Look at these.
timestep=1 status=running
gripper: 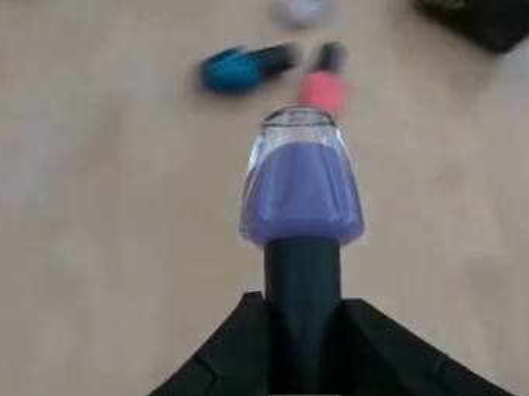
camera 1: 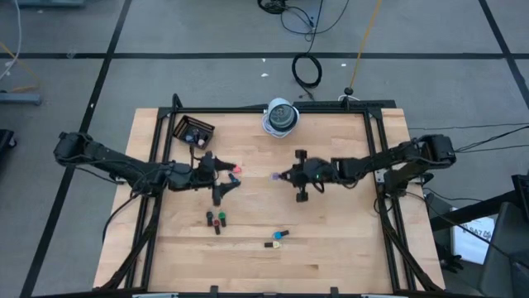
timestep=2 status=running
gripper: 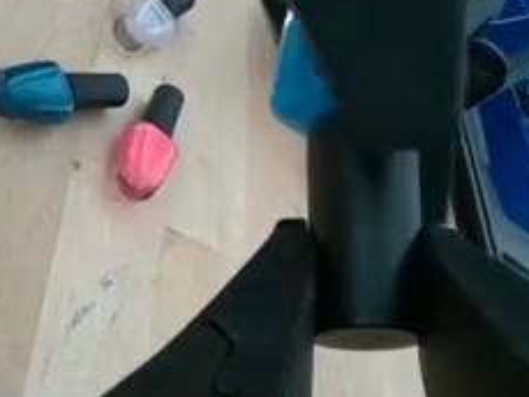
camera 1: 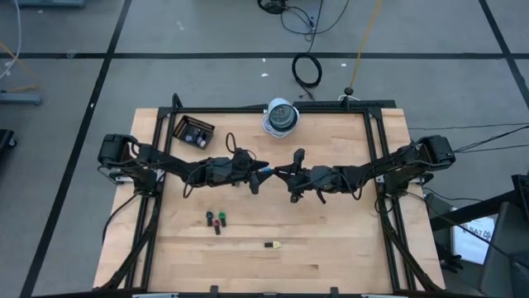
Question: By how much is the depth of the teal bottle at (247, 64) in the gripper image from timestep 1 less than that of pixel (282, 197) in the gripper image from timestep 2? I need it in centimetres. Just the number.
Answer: 12.3

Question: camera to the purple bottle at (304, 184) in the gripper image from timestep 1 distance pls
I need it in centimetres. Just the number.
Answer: 10.3

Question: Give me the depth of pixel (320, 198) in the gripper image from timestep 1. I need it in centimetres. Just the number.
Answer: 10.1

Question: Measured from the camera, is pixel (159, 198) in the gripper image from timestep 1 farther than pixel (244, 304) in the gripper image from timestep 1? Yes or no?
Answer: yes

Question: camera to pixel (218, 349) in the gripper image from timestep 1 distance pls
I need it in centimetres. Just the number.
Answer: 7.6

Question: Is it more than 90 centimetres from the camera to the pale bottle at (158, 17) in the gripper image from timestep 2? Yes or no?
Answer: no

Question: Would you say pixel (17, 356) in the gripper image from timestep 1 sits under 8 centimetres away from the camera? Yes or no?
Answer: no

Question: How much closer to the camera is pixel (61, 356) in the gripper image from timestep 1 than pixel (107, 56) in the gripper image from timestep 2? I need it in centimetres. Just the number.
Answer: 17.2

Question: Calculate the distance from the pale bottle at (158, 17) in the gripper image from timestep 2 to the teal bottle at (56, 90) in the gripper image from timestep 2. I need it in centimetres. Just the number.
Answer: 9.3

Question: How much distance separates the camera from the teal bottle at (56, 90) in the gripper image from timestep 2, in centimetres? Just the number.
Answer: 28.8

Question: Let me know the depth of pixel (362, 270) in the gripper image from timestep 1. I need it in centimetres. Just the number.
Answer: 23.9

